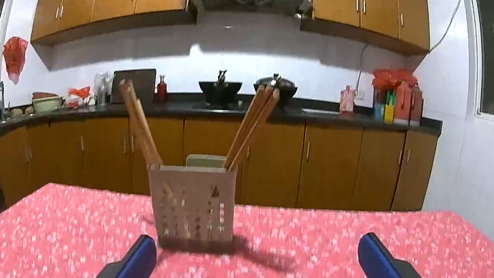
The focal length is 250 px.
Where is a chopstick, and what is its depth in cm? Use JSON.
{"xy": [269, 107], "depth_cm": 29.8}
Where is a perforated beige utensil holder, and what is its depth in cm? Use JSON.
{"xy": [193, 199], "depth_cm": 35.6}
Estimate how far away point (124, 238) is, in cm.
38.3
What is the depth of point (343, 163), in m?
1.63
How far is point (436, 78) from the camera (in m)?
1.58
